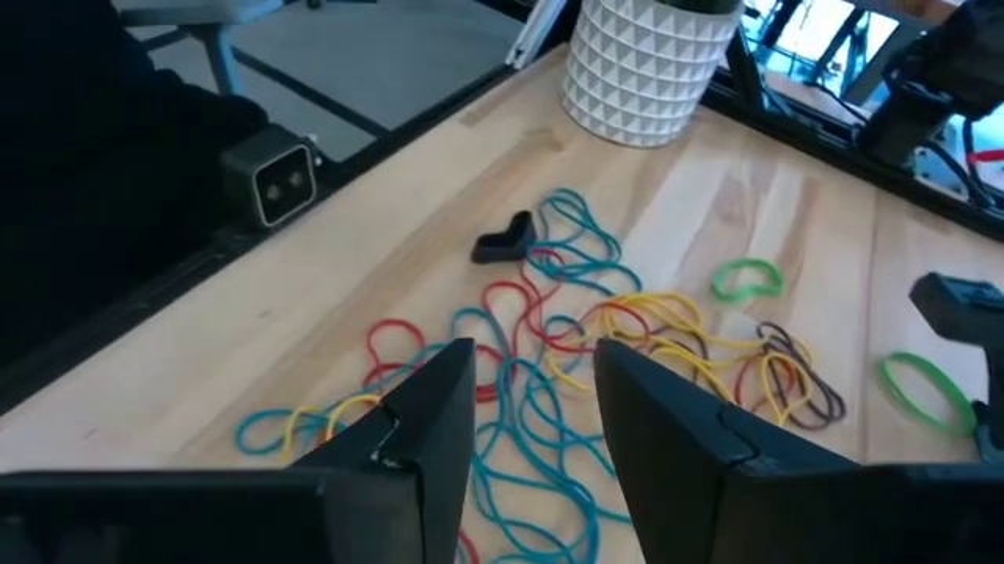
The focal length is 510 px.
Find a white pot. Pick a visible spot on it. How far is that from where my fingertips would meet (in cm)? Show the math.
Where the fingertips would meet: pixel (549, 366), depth ≈ 10.9 cm
White pot: pixel (650, 46), depth ≈ 40.3 cm
Forward = object depth − fingertip depth = 40.3 − 10.9 = 29.4 cm
Right of the fingertips ≈ 10.9 cm
Down from the fingertips ≈ -20.3 cm
Total distance = √(forward² + right² + down²) = √(29.4² + 10.9² + (-20.3)²) = 37.4 cm
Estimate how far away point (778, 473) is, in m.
0.056
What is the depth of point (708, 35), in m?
0.398
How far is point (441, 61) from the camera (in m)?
2.191
